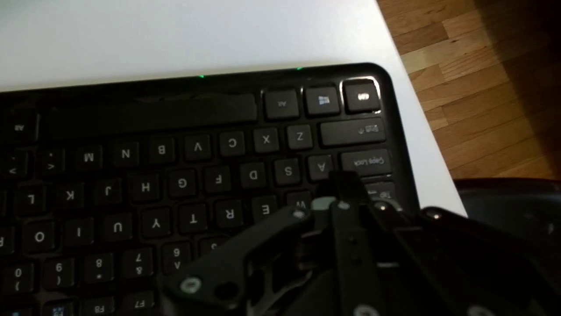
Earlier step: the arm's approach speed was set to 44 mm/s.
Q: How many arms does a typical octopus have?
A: Eight arms
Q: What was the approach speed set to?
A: The approach speed was set to 44 mm/s.
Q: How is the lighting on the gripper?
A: Very dark, in shadow
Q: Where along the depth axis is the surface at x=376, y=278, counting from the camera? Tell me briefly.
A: Around 8.0cm.
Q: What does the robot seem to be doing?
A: It seems to be reaching over a keyboard, perhaps to press a key.
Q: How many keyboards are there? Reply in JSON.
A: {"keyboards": 1}
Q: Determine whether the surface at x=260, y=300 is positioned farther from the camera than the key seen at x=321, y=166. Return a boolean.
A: False
